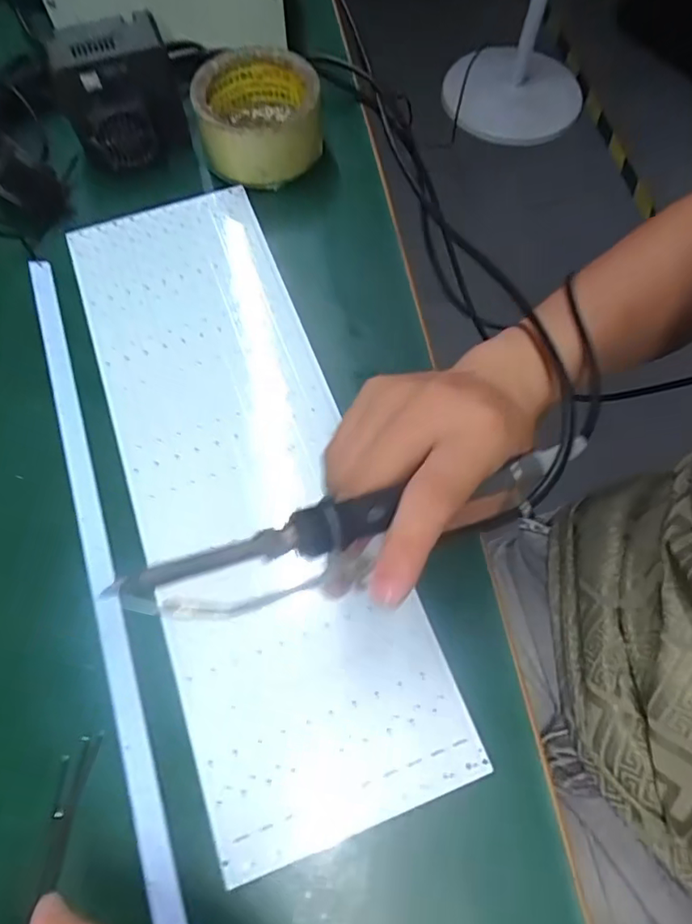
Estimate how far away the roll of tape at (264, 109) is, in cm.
41.7
